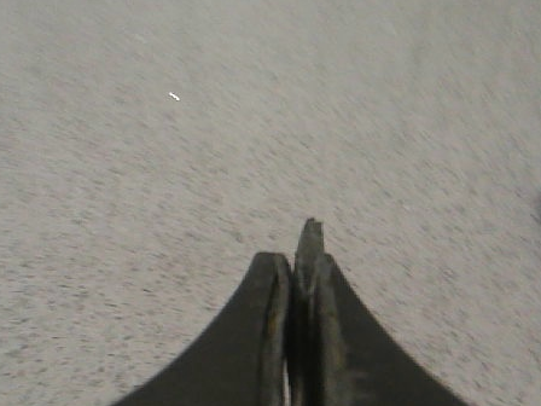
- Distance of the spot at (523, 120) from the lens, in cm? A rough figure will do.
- 43 centimetres
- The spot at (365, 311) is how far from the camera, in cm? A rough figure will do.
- 10 centimetres
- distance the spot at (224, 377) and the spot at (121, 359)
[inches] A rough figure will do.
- 9 inches
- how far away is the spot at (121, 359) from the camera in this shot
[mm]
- 287 millimetres
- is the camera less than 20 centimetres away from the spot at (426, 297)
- no
